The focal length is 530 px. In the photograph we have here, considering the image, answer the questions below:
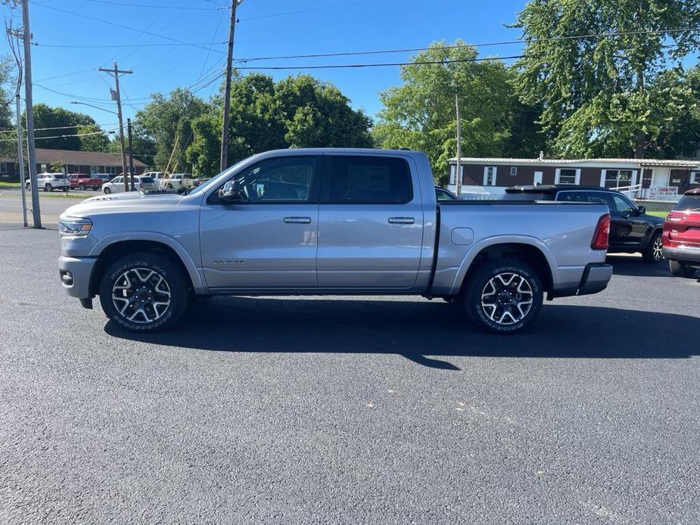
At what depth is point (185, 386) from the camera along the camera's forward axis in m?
4.35

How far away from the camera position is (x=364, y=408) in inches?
157

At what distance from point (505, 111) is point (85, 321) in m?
49.7

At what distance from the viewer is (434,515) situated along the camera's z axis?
274 centimetres

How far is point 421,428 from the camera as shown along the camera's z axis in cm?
369

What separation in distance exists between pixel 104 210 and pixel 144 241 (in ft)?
1.65

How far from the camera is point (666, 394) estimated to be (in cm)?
439

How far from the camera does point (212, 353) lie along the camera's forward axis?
5.16 metres

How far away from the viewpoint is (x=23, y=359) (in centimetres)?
485

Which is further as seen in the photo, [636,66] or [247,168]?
[636,66]

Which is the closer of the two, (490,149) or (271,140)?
(271,140)

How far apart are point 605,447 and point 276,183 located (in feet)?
12.8

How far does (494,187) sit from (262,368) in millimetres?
36534

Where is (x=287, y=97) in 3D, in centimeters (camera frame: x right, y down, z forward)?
(-459, -1223, 3906)

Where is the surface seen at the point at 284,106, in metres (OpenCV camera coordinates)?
(-4.78, -11.48, 38.78)

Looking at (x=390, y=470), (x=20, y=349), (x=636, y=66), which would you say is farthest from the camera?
(x=636, y=66)

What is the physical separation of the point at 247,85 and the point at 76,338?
3753 centimetres

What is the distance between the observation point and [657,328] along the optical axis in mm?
6445

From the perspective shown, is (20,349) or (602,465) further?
(20,349)

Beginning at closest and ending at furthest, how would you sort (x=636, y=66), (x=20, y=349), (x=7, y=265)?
(x=20, y=349) → (x=7, y=265) → (x=636, y=66)

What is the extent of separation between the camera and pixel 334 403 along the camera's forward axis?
408 centimetres

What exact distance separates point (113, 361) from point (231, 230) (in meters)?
1.69

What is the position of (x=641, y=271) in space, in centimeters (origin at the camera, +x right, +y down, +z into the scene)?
(610, 20, 1106)
